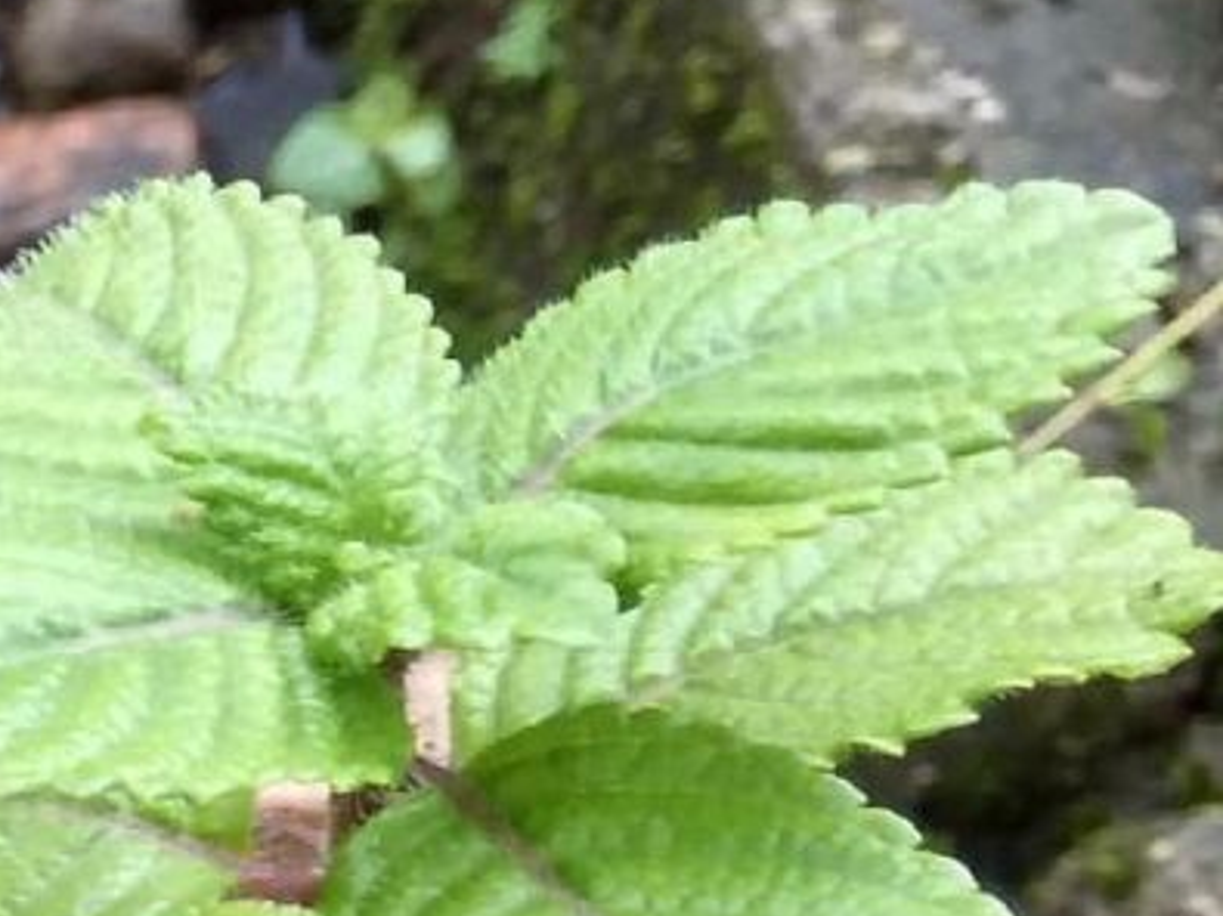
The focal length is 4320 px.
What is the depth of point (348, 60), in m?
0.688
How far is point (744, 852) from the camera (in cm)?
38.4
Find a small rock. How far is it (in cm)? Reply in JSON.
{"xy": [47, 171], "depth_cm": 67.9}
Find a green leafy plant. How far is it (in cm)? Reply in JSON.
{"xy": [369, 153], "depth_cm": 65.6}
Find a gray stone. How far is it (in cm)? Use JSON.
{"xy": [109, 10], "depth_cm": 69.8}
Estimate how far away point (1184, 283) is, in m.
0.529
